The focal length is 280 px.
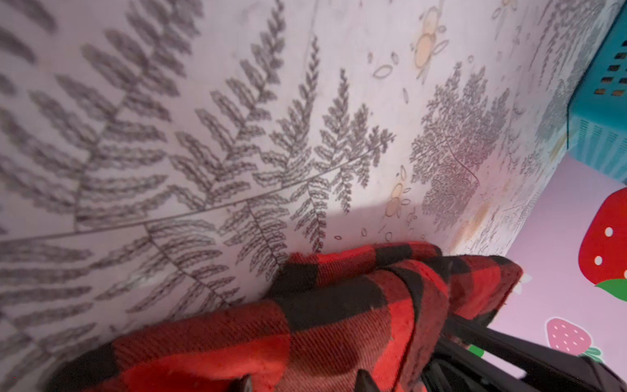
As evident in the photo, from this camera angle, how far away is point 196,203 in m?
0.06

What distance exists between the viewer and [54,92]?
42 mm

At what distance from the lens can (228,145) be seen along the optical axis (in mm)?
64

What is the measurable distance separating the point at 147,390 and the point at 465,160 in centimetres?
18.6

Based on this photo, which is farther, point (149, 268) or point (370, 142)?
point (370, 142)

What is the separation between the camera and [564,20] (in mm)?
193

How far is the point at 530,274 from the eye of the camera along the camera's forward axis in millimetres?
557

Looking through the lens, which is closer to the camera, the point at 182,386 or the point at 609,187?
the point at 182,386

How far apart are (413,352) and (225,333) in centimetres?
8.5

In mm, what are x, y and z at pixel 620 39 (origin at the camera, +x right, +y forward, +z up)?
(297, 293, 140)

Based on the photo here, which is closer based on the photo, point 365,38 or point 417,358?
point 365,38

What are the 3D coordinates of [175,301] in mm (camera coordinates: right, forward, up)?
(-36, 69, -26)

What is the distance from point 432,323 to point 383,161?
0.237ft

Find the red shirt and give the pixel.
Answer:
[306,330]

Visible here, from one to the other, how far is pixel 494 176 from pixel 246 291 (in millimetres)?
231

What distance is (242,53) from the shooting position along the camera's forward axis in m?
0.06

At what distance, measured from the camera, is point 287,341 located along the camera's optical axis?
0.258ft

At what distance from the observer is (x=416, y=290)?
111 millimetres
